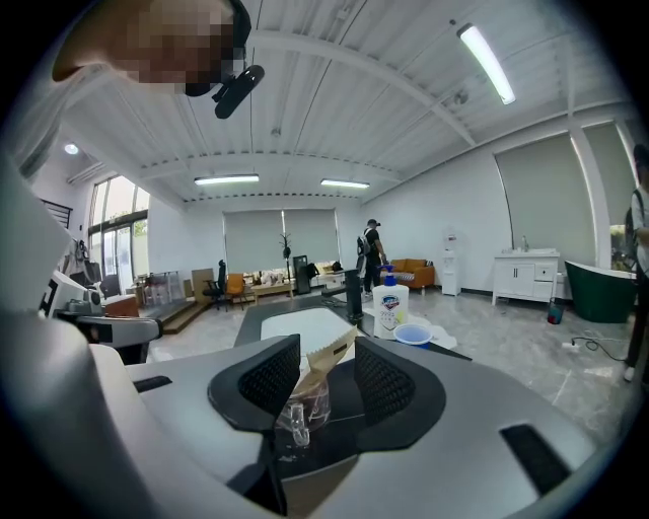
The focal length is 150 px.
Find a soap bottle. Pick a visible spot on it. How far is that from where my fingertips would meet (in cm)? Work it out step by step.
Where the fingertips would meet: pixel (316, 332), depth: about 10.7 cm
Soap bottle: pixel (390, 296), depth: about 34.4 cm
Forward = object depth - fingertip depth = 34.4 - 10.7 = 23.7 cm
Right of the fingertips: about 16.1 cm
Down from the fingertips: about 3.4 cm
Distance = sqrt(forward^2 + right^2 + down^2) = sqrt(23.7^2 + 16.1^2 + 3.4^2) = 28.9 cm
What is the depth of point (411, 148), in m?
2.323
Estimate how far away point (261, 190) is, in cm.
365.4
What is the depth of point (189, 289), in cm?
324.2
